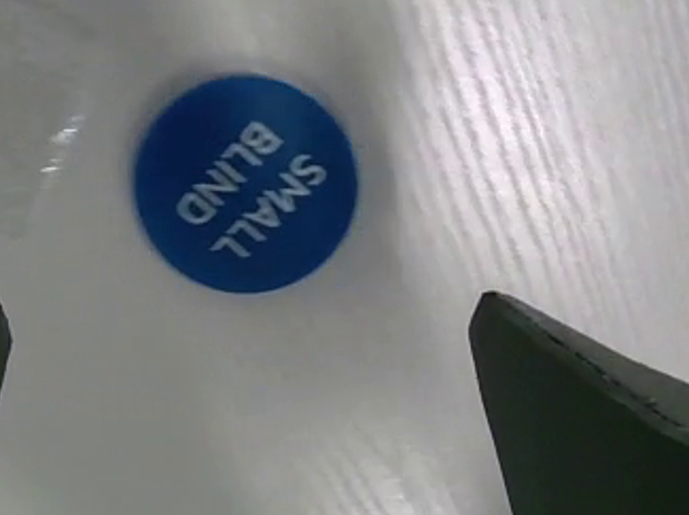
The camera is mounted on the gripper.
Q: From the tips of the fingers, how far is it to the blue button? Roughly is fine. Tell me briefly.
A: 4 centimeters.
